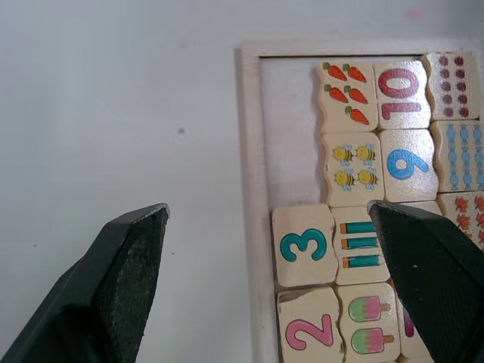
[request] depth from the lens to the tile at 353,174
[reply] 0.140 m
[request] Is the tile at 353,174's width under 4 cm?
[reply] yes
